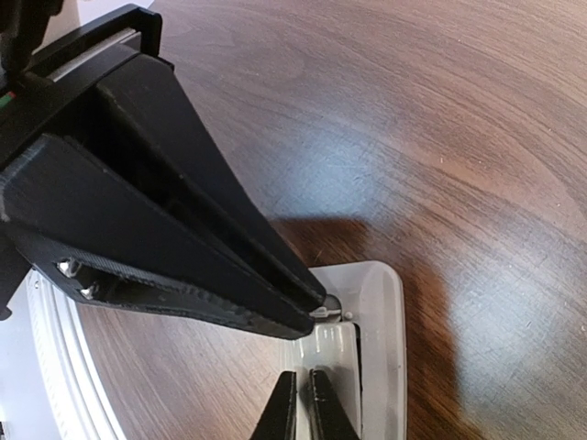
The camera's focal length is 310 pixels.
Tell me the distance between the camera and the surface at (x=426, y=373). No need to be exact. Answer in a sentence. The surface at (x=426, y=373) sits 4 inches from the camera.
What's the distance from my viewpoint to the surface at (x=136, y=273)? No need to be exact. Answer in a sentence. Along the camera's viewing axis, the surface at (x=136, y=273) is 2 inches out.
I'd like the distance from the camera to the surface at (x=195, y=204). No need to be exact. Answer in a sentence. Measured from the camera, the surface at (x=195, y=204) is 3 inches away.
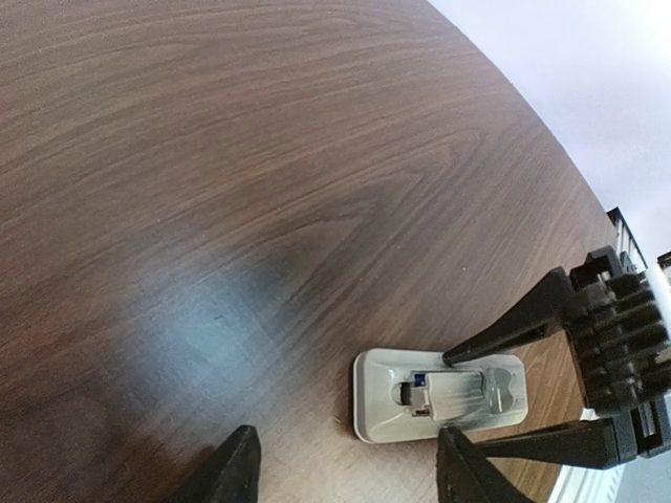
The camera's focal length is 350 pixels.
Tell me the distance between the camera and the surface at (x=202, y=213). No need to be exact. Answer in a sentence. The surface at (x=202, y=213) sits 7 inches from the camera.
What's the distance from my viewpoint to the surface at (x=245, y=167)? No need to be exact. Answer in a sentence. Along the camera's viewing axis, the surface at (x=245, y=167) is 8 inches out.
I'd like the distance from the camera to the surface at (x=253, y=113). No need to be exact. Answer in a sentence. Measured from the camera, the surface at (x=253, y=113) is 9 inches away.
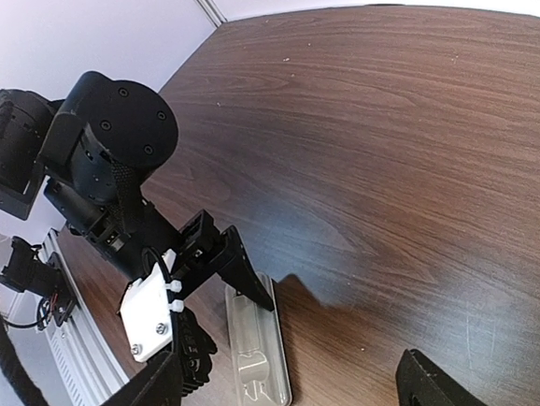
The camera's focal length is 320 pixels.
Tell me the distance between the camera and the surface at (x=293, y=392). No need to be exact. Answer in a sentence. The surface at (x=293, y=392) sits 9 inches from the camera.
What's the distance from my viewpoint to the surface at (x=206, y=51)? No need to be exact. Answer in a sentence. Along the camera's viewing axis, the surface at (x=206, y=51) is 28 inches out.
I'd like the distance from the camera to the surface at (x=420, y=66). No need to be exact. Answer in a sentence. Measured from the camera, the surface at (x=420, y=66) is 14 inches away.
